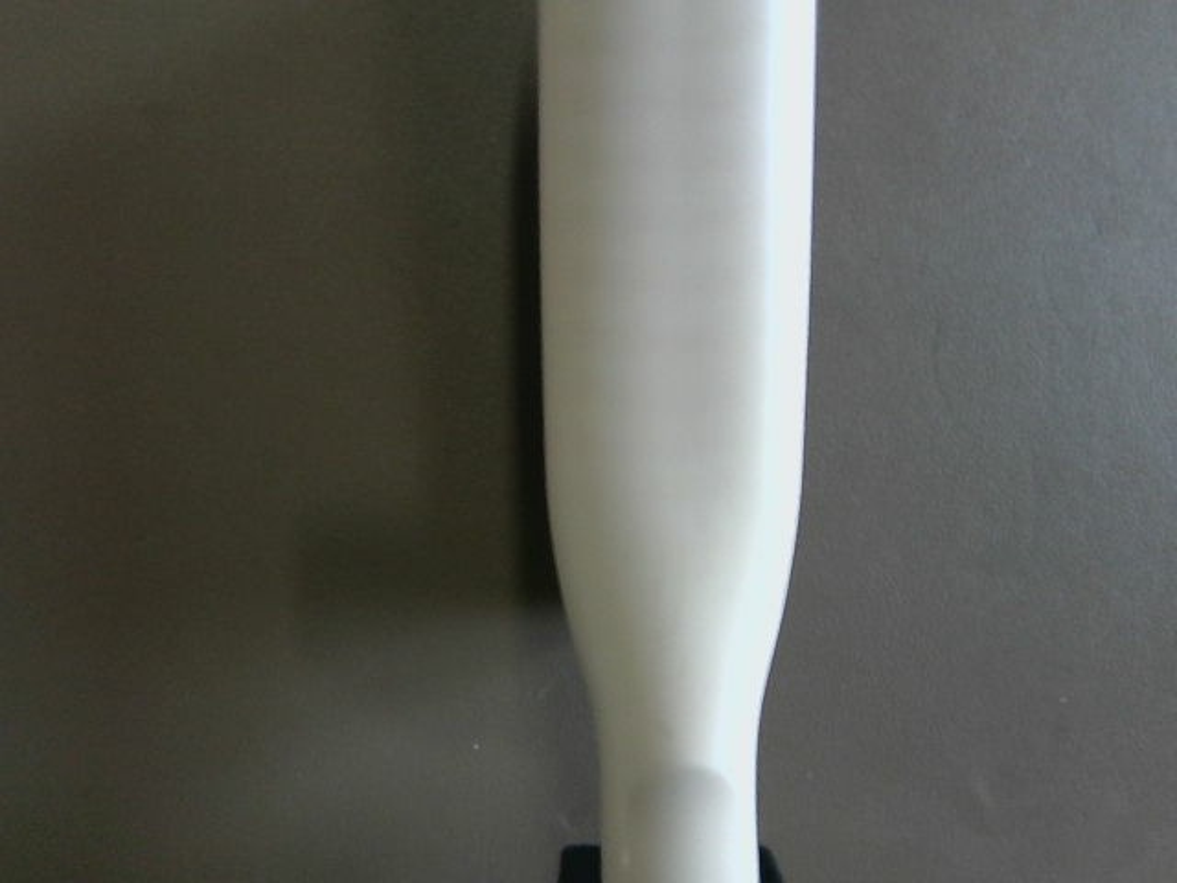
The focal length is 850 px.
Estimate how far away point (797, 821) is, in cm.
18.6
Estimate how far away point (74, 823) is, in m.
0.185
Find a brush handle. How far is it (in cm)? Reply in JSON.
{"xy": [675, 102], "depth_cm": 12.5}
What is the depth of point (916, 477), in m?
0.180
